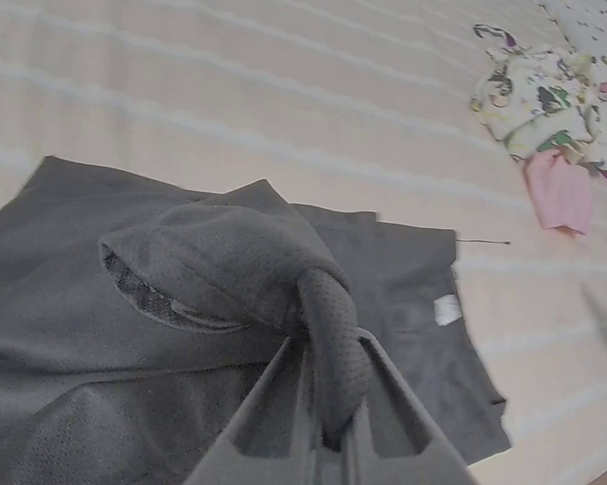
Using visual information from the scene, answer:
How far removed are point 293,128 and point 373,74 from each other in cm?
14.2

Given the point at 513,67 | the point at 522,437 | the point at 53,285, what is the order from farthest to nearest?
the point at 513,67
the point at 522,437
the point at 53,285

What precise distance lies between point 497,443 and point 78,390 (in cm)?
26.5

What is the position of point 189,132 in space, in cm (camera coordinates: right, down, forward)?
(-9.3, -8.4, 23.8)

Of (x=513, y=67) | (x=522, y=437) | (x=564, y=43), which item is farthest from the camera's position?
(x=564, y=43)

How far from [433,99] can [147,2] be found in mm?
355

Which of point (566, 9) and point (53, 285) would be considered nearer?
point (53, 285)

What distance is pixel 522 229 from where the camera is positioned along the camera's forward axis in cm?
31.8

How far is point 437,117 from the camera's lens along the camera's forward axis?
0.335 metres

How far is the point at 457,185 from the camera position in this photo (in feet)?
1.008

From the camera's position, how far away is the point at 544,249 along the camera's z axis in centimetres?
31.9

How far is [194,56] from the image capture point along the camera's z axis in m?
0.261

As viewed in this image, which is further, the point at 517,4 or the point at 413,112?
the point at 517,4

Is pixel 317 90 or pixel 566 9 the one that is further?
pixel 566 9

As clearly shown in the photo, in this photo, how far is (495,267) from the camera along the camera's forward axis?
0.288 meters

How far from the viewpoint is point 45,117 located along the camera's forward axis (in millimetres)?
203

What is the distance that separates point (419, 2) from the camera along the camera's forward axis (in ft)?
1.442

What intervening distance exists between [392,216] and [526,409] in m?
0.221

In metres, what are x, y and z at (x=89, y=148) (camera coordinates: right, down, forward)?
(-0.162, -0.063, 0.209)

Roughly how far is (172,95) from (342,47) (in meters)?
0.209

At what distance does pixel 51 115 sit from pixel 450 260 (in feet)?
1.147

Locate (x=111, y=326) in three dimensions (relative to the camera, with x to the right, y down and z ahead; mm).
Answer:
(-102, 48, 161)

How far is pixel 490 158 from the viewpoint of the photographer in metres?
0.341
